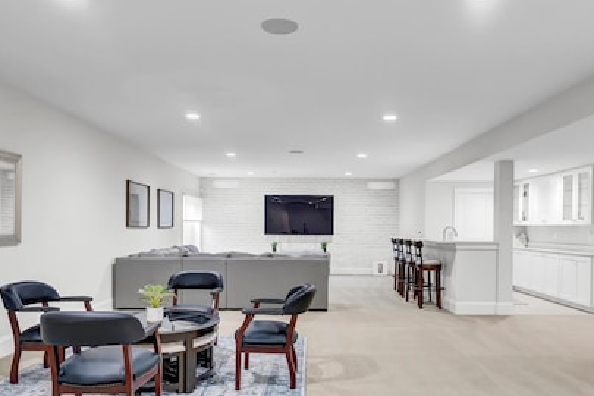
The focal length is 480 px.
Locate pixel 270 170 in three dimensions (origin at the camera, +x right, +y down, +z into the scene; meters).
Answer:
(-0.58, -0.59, 10.72)

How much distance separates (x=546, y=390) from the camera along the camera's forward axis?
351cm

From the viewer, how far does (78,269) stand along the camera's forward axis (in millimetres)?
5742

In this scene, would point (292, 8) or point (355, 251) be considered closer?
point (292, 8)

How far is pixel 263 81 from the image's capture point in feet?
13.9

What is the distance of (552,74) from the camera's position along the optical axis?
3905 mm

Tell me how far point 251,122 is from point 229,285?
2.35m

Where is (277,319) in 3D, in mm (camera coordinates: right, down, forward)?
(-240, 1543, 6087)

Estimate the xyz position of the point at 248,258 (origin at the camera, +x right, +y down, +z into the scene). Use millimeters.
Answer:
(-683, 871, 6840)

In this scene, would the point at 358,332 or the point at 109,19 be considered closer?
the point at 109,19

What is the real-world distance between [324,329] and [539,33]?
3.80m

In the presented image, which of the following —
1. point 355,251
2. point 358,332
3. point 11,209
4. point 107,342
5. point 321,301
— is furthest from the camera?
point 355,251

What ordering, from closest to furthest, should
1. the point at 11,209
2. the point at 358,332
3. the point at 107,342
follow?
the point at 107,342 → the point at 11,209 → the point at 358,332

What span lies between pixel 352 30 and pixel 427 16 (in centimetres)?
47

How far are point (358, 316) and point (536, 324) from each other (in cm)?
222

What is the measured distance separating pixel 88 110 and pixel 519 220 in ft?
26.0

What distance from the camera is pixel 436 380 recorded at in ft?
12.3

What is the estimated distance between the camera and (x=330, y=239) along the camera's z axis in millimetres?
12115

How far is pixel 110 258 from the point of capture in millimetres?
6668

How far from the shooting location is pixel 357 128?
611 centimetres

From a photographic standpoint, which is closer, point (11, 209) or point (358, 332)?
point (11, 209)

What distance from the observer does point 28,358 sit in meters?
4.29

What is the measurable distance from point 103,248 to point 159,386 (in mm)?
3814
